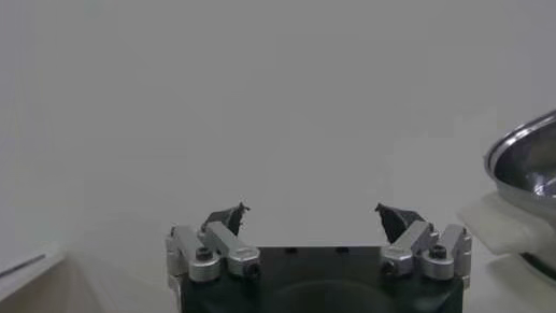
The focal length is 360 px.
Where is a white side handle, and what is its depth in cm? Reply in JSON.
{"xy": [511, 231], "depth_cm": 27.1}
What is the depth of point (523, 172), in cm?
36.8
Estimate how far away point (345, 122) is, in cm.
60.8
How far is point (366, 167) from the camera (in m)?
0.620
